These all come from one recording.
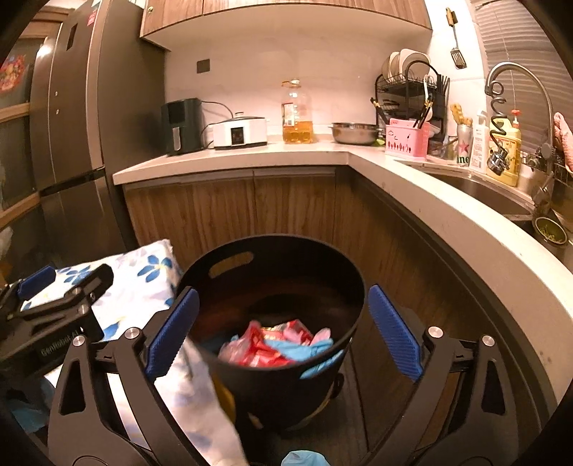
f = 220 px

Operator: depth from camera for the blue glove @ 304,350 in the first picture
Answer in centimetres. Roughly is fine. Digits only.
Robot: 25
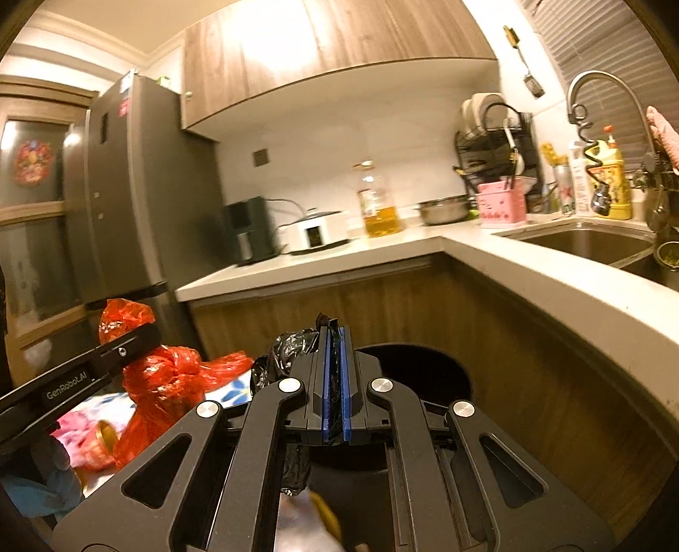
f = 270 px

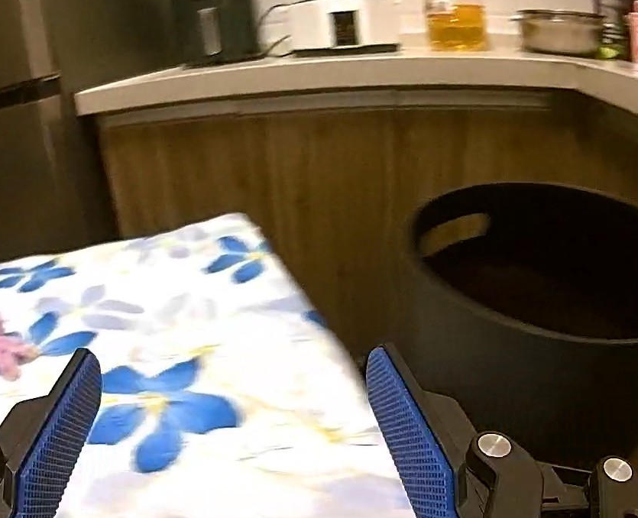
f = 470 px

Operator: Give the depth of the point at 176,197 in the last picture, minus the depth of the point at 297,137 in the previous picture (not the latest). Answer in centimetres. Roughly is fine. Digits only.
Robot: -32
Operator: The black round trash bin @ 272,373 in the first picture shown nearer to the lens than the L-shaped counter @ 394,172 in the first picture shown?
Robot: Yes.
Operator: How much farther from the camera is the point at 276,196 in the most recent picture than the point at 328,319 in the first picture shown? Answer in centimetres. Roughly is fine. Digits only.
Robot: 57
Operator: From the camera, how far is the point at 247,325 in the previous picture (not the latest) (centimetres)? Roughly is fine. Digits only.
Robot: 90
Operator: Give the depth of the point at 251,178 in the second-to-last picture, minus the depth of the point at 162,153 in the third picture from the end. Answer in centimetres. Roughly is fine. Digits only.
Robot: 20
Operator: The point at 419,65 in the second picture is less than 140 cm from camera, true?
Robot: Yes.
